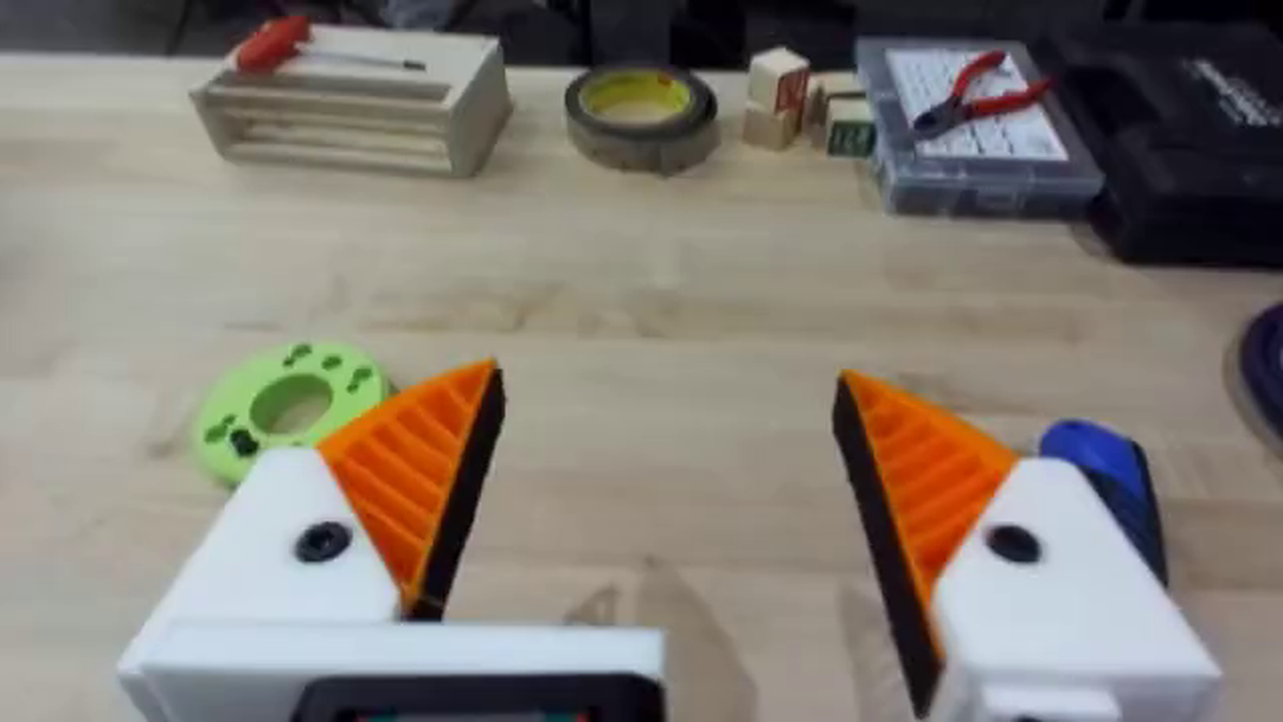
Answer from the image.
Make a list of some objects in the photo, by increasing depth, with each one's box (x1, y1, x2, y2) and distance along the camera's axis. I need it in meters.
1. blue and black tool: [1038, 419, 1169, 586]; 0.310 m
2. green plastic ring: [192, 343, 393, 489]; 0.345 m
3. black plastic case: [1032, 24, 1283, 267]; 0.447 m
4. wooden toy block: [190, 26, 511, 176]; 0.473 m
5. red pliers: [912, 50, 1050, 140]; 0.489 m
6. wooden toy block: [748, 46, 810, 112]; 0.494 m
7. orange screwdriver: [235, 16, 427, 74]; 0.513 m
8. wooden toy block: [824, 98, 876, 158]; 0.514 m
9. wooden toy block: [744, 100, 800, 150]; 0.528 m
10. wooden toy block: [800, 74, 826, 130]; 0.535 m
11. wooden toy block: [816, 70, 866, 98]; 0.544 m
12. roll of tape: [565, 66, 718, 174]; 0.557 m

